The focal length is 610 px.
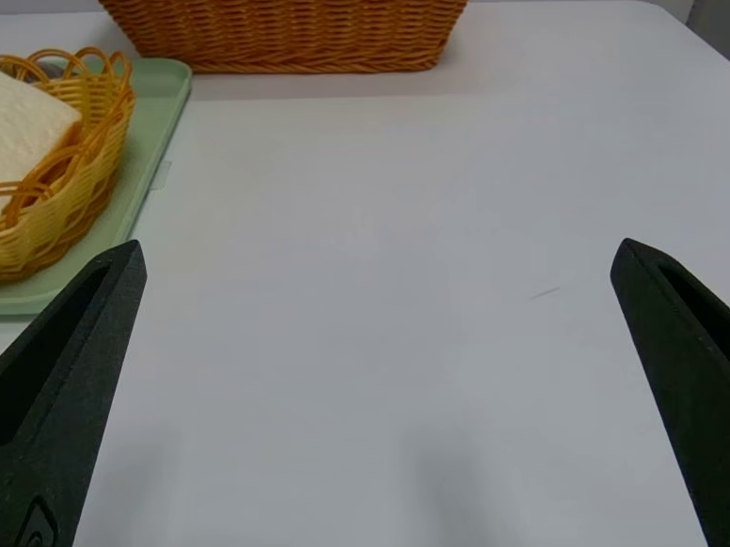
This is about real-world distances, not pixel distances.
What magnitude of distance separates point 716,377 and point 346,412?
0.155m

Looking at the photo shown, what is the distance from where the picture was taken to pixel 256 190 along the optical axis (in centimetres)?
33.8

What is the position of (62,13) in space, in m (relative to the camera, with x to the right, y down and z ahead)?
(-0.288, -0.248, 0.564)

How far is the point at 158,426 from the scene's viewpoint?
0.716ft

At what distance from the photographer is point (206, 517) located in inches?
7.58

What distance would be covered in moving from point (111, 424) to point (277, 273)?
10.2 cm

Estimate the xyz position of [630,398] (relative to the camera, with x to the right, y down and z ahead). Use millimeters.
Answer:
(99, 47, 235)

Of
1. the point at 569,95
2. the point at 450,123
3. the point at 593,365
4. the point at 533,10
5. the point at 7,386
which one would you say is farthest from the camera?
the point at 533,10

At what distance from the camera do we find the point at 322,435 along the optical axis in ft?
0.715

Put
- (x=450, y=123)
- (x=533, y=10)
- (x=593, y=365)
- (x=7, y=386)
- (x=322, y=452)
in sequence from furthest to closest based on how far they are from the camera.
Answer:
(x=533, y=10), (x=450, y=123), (x=593, y=365), (x=322, y=452), (x=7, y=386)

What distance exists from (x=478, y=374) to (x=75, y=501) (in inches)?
7.12

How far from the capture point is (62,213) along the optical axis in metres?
0.268

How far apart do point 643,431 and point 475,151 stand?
0.202m

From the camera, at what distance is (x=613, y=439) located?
221 millimetres

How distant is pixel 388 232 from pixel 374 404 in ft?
0.354

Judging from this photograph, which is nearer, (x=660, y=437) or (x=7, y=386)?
(x=7, y=386)

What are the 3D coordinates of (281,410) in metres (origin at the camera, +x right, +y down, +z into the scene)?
(-0.031, 0.051, 0.226)

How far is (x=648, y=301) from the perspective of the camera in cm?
10.7

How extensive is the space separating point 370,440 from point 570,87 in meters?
0.331

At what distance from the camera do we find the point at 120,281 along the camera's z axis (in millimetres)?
103

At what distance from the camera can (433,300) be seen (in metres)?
0.274

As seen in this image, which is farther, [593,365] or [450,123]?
[450,123]

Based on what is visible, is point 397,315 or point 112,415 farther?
point 397,315
